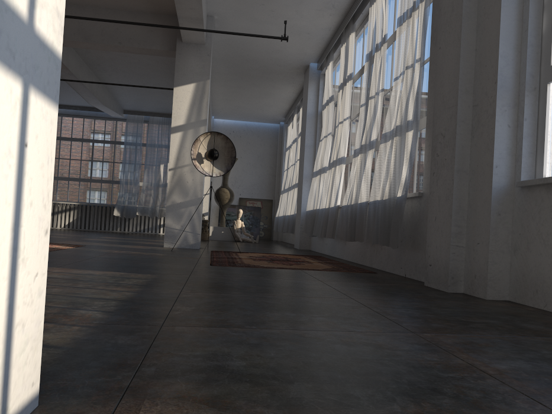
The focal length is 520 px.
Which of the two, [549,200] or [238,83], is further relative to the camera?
[238,83]

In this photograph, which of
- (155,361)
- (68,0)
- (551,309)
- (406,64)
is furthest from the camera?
(68,0)

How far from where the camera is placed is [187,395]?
1316 mm

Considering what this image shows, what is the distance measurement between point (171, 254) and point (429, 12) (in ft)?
14.0

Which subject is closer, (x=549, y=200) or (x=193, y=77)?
(x=549, y=200)

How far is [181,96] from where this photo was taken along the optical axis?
892 cm

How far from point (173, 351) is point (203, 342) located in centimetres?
18

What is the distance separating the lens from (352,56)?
840 cm

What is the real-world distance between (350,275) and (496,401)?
12.4ft

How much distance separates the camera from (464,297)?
3835mm

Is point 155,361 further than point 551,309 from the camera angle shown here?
No

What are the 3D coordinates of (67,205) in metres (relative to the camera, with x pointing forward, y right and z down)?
(16.93, -6.64, -0.04)

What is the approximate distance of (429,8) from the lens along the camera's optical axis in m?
5.28

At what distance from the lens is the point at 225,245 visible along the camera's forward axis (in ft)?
35.7

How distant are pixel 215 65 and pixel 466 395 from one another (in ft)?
36.5

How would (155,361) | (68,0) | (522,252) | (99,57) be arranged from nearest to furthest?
(155,361)
(522,252)
(68,0)
(99,57)

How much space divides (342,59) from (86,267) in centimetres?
601

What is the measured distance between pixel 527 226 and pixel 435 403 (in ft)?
8.67

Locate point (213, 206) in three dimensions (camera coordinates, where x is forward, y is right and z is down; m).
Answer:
(17.77, -2.11, -0.01)

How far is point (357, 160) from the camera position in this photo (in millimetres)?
7158

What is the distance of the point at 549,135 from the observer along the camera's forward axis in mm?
3754

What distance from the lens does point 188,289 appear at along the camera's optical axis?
3.43m

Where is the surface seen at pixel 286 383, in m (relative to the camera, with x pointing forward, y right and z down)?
(1.46, 0.03, 0.50)
